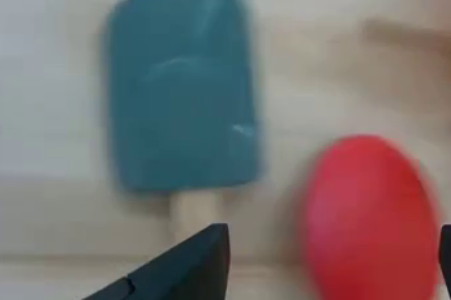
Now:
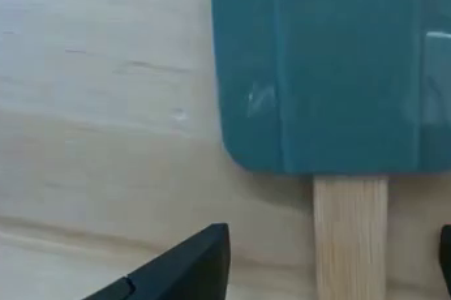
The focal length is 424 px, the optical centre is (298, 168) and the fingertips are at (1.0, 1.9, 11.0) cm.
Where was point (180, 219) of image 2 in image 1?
[79, 235]
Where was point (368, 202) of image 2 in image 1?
[208, 207]
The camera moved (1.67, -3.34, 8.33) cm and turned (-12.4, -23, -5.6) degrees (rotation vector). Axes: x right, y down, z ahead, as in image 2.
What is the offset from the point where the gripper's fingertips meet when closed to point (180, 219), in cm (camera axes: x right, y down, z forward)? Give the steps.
Match in image 1: (79, 235)
Lens distortion: small
With the camera's turn undone = (79, 235) rotated by (12.4, 23, 5.6) degrees = (266, 128)
Disparity in y = 128 - 219 = -91 px
Pixels from centre = 128 - 168 = -40 px
Depth = (focal length × move down - pixels from centre × move ahead) / disparity = (424 × (-3.34) - (-40) × 8.33) / (-91) = (-1416.16 - (-333.2)) / (-91) = -1082.96 / (-91) = 11.9 cm
Right of the camera = (x - centre x) × depth / focal length = (180 - 298) × 11.9 / 424 = -3.3 cm
Down from the camera = (y - centre y) × depth / focal length = (219 - 168) × 11.9 / 424 = 1.4 cm
Offset = (right, down, depth) - fingertips = (-3.3, 1.4, 11.9) - (1.0, 1.9, 11.0) = (-4.3, -0.5, 0.9) cm
Would closing now pinch that exact spot? maybe
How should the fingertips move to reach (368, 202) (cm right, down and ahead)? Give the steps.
Match in image 1: (208, 207)
Lens distortion: small
With the camera's turn undone = (208, 207) rotated by (12.4, 23, 5.6) degrees = (382, 113)
Disparity in y = 113 - 202 = -89 px
Pixels from centre = 113 - 168 = -55 px
Depth = (focal length × move down - pixels from centre × move ahead) / disparity = (424 × (-3.34) - (-55) × 8.33) / (-89) = (-1416.16 - (-458.15)) / (-89) = -958.01 / (-89) = 10.8 cm
Right of the camera = (x - centre x) × depth / focal length = (368 - 298) × 10.8 / 424 = 1.8 cm
Down from the camera = (y - centre y) × depth / focal length = (202 - 168) × 10.8 / 424 = 0.9 cm
Offset = (right, down, depth) - fingertips = (1.8, 0.9, 10.8) - (1.0, 1.9, 11.0) = (0.8, -1.0, -0.2) cm
Would closing now pinch that exact spot? maybe
